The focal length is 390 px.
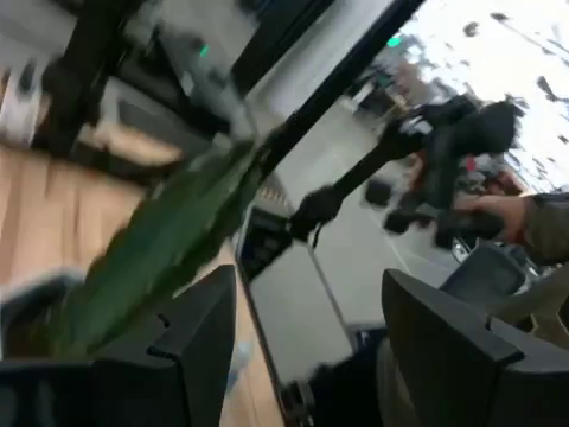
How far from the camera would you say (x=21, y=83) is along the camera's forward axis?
0.645m

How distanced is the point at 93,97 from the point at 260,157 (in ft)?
1.518

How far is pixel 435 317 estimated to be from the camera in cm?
7.8

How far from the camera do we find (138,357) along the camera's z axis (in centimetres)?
5.8

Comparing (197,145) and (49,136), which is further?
(197,145)

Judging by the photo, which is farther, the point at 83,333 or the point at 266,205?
the point at 266,205

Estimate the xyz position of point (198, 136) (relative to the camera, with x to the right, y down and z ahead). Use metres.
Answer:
(-0.226, -0.200, 1.005)

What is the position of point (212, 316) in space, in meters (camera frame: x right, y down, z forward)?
(-0.014, 0.021, 0.077)

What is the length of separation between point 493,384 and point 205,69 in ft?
4.102

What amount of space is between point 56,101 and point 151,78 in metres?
0.347

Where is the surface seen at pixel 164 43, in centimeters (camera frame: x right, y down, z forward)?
(-33.0, -46.6, 104.6)

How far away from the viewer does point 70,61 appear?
0.544 m

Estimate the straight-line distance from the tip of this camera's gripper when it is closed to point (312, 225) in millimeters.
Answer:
909

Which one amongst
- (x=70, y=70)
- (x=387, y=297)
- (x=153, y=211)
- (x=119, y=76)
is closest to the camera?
(x=387, y=297)

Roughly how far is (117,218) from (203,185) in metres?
0.509

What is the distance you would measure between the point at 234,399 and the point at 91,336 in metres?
0.356

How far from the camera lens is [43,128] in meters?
0.620

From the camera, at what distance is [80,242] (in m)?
0.621

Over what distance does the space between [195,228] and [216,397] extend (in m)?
0.202

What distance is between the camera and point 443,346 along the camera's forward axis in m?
0.075

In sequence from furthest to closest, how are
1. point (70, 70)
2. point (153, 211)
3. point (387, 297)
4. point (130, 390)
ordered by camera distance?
point (70, 70) > point (153, 211) > point (387, 297) > point (130, 390)

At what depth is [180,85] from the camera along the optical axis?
955mm

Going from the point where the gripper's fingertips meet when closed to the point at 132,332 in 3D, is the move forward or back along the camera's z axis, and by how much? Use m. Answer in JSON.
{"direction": "back", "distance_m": 0.042}

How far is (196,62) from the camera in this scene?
115.5cm

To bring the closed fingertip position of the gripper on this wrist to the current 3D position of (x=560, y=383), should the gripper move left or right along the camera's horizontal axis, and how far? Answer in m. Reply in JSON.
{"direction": "right", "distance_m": 0.027}

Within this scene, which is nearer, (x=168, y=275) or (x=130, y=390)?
(x=130, y=390)

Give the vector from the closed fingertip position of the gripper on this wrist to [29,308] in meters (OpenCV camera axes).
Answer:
(-0.240, 0.066, 0.231)
